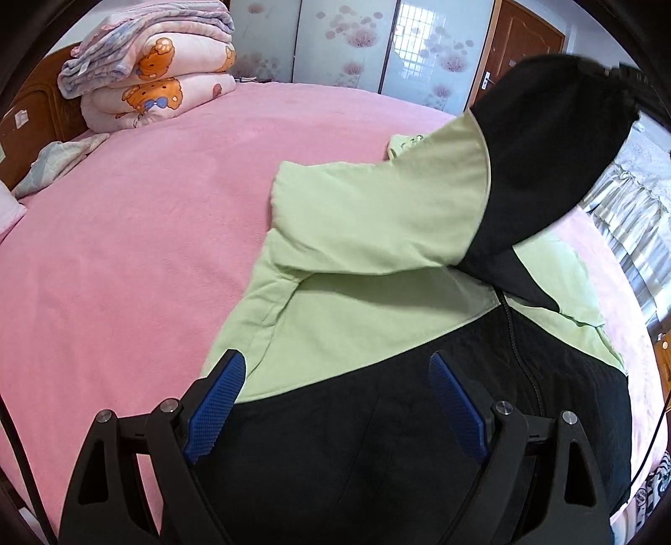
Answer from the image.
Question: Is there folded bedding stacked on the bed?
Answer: Yes, a stack of folded bedding sits near the headboard.

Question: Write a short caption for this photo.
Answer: A light green and black jacket lies on a pink-covered bed in front of a gripper.

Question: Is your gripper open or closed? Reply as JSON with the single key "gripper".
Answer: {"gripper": "open"}

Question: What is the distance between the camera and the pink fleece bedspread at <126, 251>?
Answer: 23.0 cm

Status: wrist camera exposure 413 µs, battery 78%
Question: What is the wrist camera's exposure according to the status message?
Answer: The wrist camera's exposure is 413 µs.

